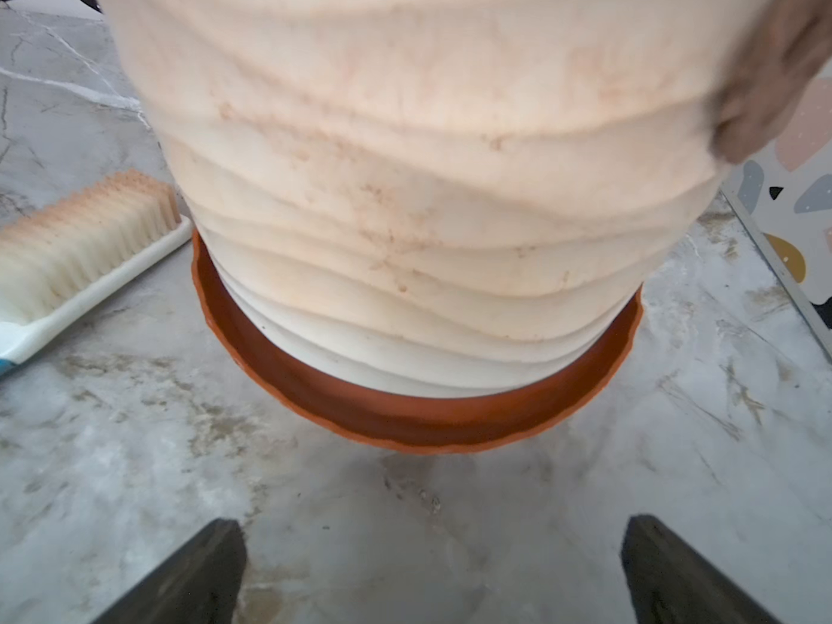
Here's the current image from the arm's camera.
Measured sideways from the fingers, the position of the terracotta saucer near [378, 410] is 0.8 in left.
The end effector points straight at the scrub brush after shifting 6.0 in left and 1.2 in up.
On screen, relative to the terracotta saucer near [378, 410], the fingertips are lower.
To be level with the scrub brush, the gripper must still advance 3.0 in.
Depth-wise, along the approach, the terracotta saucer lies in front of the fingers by 1.9 in.
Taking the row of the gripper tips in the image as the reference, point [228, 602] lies below it.
